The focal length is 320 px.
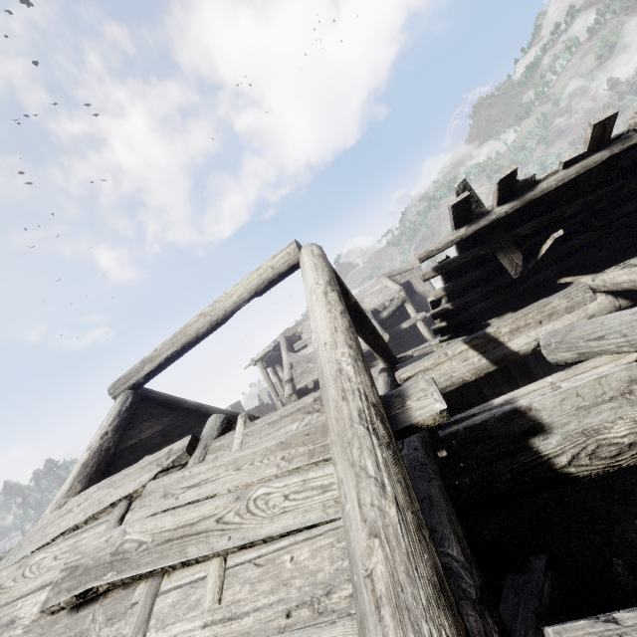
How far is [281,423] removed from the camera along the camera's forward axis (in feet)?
10.3

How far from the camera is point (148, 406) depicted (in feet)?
22.2

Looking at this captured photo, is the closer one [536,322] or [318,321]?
[318,321]

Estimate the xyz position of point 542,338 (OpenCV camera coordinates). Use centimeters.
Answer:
(268, 24, 381)

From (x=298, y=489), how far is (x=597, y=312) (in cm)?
724

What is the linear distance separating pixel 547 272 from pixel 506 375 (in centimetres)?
316

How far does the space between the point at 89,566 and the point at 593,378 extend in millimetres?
4662

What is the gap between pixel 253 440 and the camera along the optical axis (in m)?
3.14

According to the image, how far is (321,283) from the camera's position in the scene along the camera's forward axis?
13.1 ft

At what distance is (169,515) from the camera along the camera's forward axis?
2615 mm

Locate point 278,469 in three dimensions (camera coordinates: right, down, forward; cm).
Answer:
(-32, 121, 255)

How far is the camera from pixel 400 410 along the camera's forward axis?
2.47 metres

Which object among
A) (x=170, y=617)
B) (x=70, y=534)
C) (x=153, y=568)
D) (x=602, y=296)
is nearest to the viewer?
(x=170, y=617)

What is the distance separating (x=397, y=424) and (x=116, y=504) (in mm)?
3084

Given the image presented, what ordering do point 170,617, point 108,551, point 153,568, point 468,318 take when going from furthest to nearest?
point 468,318
point 108,551
point 153,568
point 170,617

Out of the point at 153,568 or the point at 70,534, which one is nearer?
the point at 153,568

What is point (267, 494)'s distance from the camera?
2.38m

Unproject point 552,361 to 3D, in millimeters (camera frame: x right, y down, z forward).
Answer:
(2743, 507, 3727)

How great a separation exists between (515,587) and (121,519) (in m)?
7.93

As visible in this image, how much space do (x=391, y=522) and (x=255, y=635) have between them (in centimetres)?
105

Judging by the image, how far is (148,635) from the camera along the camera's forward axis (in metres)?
2.08

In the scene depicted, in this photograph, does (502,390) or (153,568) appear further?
(502,390)

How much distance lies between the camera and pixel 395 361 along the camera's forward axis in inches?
360
